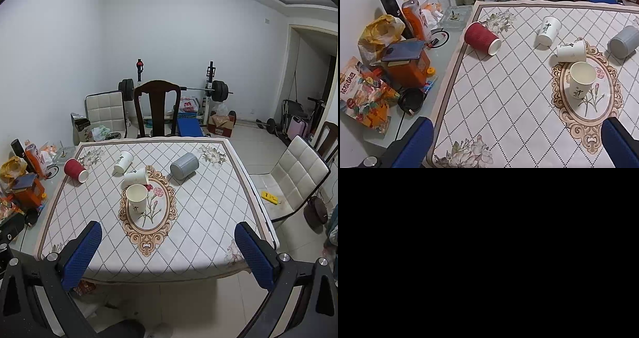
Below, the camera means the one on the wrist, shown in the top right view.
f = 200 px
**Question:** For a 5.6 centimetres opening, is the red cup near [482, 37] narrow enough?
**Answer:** Nope

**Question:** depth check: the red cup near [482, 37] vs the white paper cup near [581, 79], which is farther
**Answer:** The red cup

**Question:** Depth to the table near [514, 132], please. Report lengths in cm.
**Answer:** 50.0 centimetres

